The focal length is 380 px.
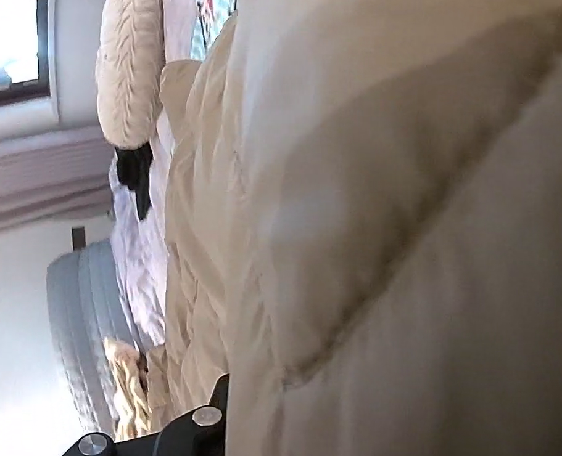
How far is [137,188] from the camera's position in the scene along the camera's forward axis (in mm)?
1037

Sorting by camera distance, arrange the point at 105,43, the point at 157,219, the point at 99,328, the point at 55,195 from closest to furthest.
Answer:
the point at 105,43
the point at 157,219
the point at 99,328
the point at 55,195

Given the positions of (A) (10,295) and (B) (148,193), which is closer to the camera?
(B) (148,193)

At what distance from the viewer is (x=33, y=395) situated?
5.017 feet

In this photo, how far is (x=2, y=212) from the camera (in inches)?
72.39

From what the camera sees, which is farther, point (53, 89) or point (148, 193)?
point (53, 89)

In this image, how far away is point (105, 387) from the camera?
4.555 ft

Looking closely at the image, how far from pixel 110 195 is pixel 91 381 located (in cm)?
124.3

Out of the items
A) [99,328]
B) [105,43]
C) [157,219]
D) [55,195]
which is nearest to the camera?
[105,43]

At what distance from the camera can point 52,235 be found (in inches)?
81.98

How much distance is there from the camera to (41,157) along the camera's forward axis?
173.9 cm

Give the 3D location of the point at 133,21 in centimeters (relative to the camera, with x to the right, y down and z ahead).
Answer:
(-26.8, -37.0, 56.9)

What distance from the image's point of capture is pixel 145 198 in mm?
1032

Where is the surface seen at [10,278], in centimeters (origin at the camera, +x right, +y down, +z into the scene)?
(-161.0, 27.2, 181.3)

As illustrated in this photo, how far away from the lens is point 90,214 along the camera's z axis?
7.515 feet

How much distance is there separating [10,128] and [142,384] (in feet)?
5.06

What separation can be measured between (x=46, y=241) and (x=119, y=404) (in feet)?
4.41

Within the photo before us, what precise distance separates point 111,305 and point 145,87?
4.109 ft

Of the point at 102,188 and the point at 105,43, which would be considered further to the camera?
the point at 102,188

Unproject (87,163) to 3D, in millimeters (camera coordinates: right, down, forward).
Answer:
(-1099, -373, 1927)

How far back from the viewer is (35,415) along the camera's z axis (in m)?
1.48

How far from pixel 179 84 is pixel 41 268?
2.19 metres

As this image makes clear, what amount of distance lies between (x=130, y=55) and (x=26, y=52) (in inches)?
61.41
